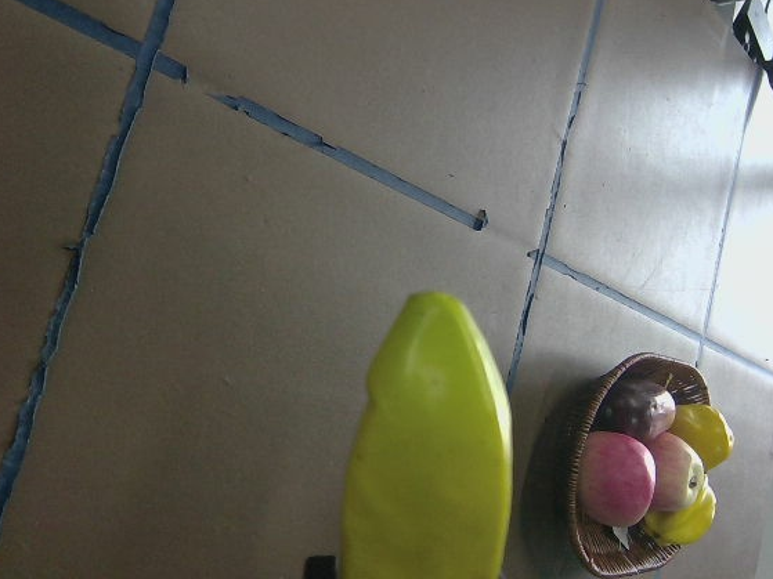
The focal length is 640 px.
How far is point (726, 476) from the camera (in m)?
0.941
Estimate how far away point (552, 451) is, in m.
0.628
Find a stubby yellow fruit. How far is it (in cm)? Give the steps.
Position in the image: (432, 460)
Endpoints: (358, 435), (510, 435)
Apparent size = 510 - 358 = 152 px
Actual size: about 3.0 cm
Distance from the camera = focal length * actual size / apparent size = 640 * 3.0 / 152 = 12.6 cm
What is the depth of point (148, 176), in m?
0.355
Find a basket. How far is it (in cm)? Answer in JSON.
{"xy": [598, 547], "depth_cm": 61.9}
